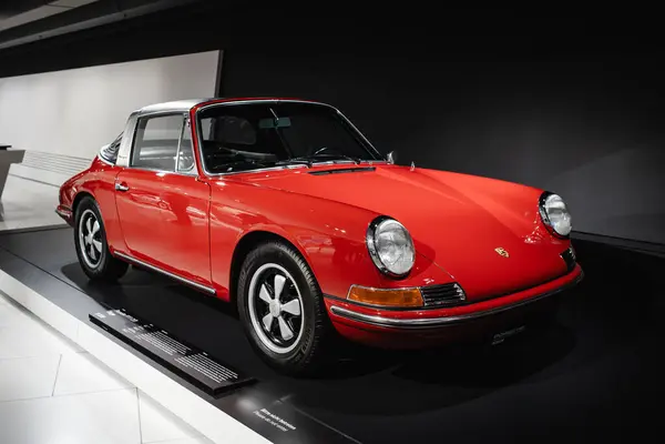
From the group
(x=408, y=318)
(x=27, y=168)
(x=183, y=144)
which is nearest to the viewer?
(x=408, y=318)

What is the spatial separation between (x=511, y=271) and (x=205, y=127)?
1.77 metres

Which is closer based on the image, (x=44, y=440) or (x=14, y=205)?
(x=44, y=440)

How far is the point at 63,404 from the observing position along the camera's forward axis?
8.61 feet

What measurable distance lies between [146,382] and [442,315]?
1412 mm

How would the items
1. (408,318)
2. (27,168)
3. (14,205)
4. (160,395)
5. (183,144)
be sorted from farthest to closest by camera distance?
(27,168) → (14,205) → (183,144) → (160,395) → (408,318)

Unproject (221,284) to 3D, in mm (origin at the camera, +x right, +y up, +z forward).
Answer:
(-527, -296, 2752)

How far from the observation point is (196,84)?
767cm

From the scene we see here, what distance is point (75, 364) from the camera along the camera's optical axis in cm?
303

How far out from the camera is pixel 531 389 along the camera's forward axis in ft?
7.45

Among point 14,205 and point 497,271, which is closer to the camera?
point 497,271

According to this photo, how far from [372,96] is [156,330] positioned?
147 inches

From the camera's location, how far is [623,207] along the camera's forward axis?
4.56 m

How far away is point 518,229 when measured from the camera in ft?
8.34

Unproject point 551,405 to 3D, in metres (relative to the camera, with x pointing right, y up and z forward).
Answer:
(0.81, -0.68, 2.15)

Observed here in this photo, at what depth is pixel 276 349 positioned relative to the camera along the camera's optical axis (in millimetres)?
2490

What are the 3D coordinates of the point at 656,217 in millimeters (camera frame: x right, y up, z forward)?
(2467, 38, 4426)

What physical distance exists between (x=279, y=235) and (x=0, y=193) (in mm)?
6335

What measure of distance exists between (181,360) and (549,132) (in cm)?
361

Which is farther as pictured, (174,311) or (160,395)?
(174,311)

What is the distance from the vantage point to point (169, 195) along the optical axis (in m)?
3.04

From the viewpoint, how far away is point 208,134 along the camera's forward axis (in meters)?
3.21

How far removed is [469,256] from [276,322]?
87cm
